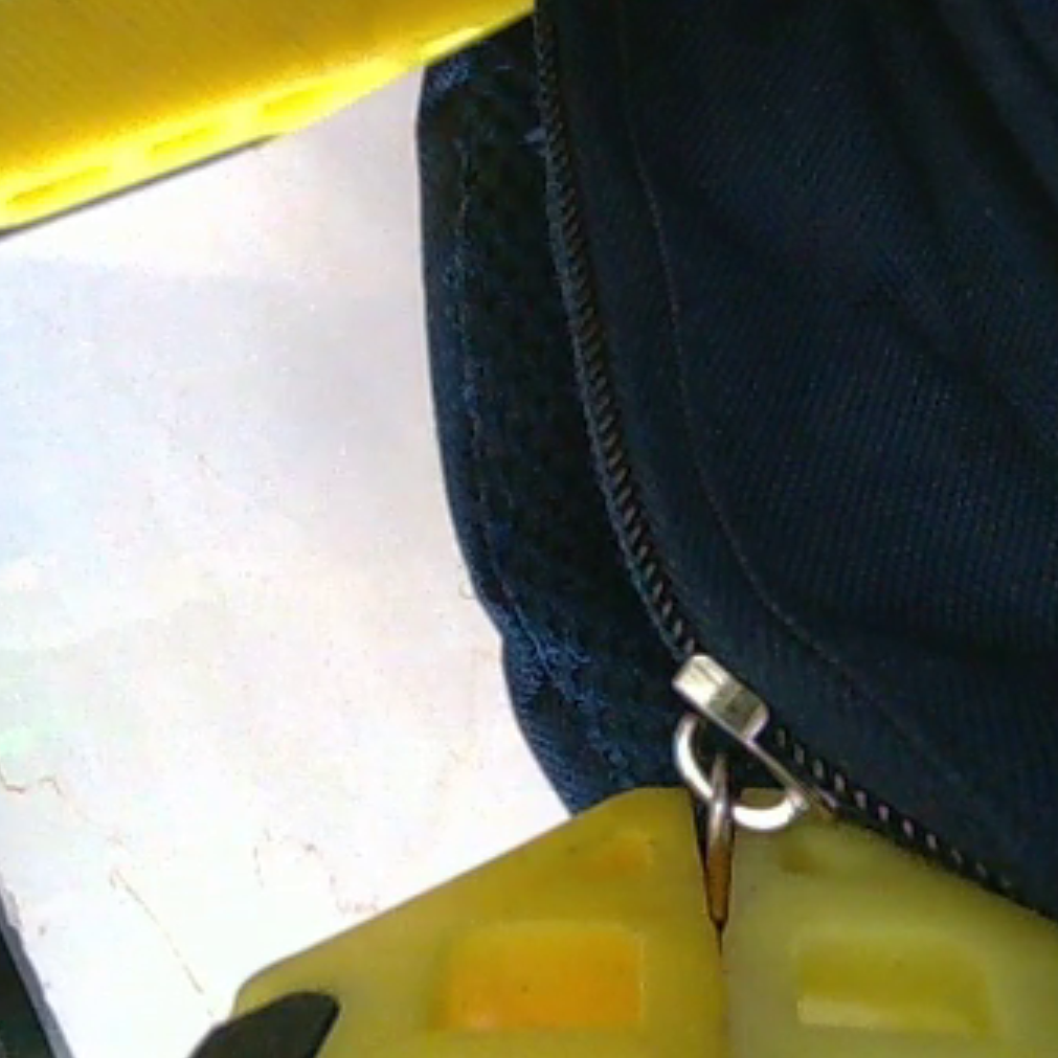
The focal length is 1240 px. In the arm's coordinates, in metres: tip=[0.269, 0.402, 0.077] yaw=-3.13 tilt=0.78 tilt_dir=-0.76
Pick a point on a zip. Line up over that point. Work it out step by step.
Zip: pixel (783, 755)
Where the gripper would land: (1035, 722)
Error right in the image ≈ 0.004 m
Error up in the image ≈ 0.008 m (measured parallel to the ground, though from here the point appears below the landing spot)
Image right, in the arm's axes = (cos(yaw), sin(yaw)) = (cos(-3.13), sin(-3.13)) = (-1.000, -0.012)
Image up, in the arm's axes = (-sin(yaw), cos(yaw)) = (0.012, -1.000)
Move = error right × image right + error up × image up = 0.004 × (-1.000, -0.012) + 0.008 × (0.012, -1.000) = (-0.004, -0.008) m
Goal = tip + move = (0.269, 0.402) + (-0.004, -0.008) = (0.265, 0.394) m
Distance to move = √((-0.004)² + (-0.008)²) = 0.009 m
Lined up already (within 0.02 m)? 0.009 < 0.02, so yes
